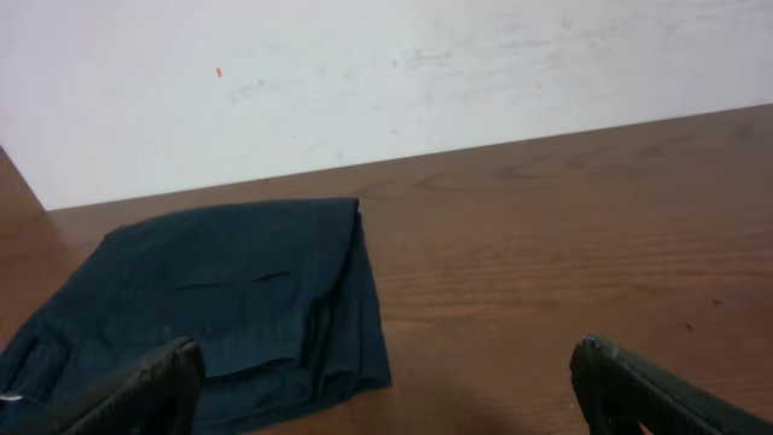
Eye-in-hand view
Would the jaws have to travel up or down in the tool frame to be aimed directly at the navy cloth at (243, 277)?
down
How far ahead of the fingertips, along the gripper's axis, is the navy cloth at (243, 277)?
0.205 m
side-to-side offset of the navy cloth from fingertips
0.124 m left
